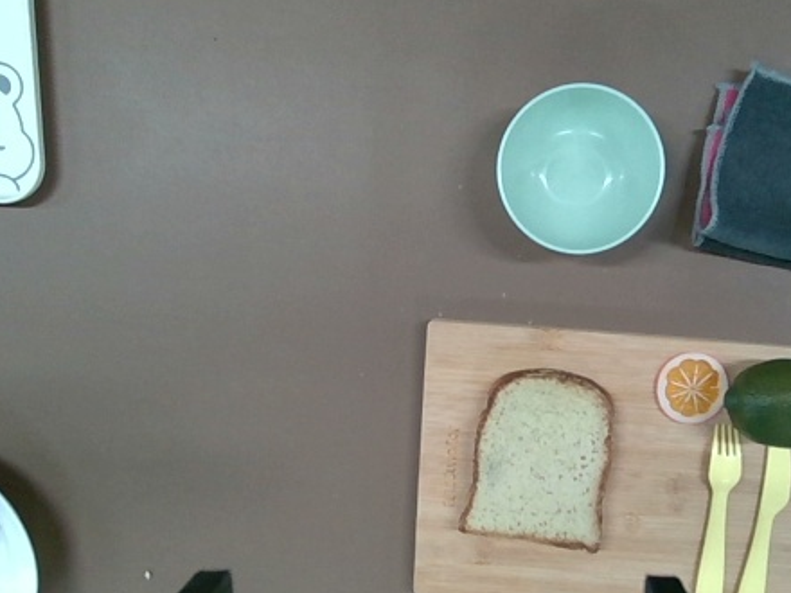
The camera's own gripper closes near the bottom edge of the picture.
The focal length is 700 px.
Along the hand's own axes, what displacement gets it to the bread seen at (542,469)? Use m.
0.056 m to the right; 0.094 m down; 0.397 m forward
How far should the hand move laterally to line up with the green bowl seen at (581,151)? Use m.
0.083 m to the right
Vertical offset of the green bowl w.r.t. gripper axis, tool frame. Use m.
0.159 m up
